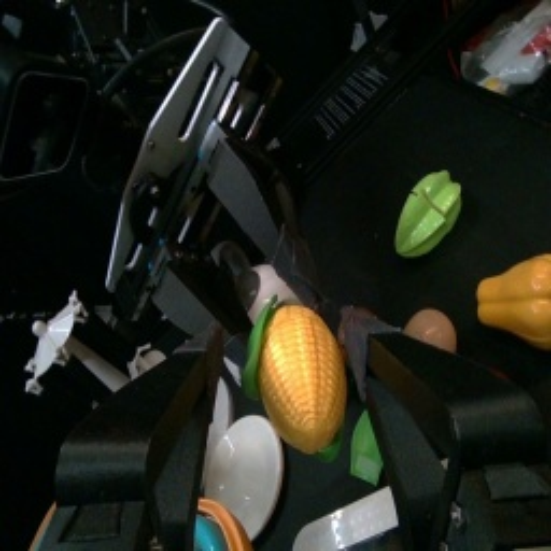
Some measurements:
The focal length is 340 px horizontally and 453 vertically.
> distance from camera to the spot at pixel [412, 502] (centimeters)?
About 10.0cm
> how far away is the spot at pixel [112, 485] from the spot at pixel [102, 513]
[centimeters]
About 0.5cm
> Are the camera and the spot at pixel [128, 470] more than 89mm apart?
No
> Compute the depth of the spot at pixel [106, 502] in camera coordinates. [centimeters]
About 6.9cm
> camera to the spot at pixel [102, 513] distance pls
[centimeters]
About 6.8cm
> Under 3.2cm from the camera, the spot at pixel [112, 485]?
No
